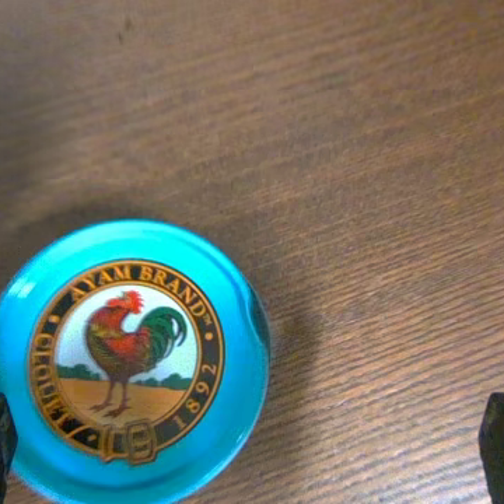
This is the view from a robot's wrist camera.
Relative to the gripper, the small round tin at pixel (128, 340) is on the left.
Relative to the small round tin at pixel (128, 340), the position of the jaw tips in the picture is lower.
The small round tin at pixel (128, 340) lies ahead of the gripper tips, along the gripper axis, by 1.0 inches.
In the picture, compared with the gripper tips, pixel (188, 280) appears higher.
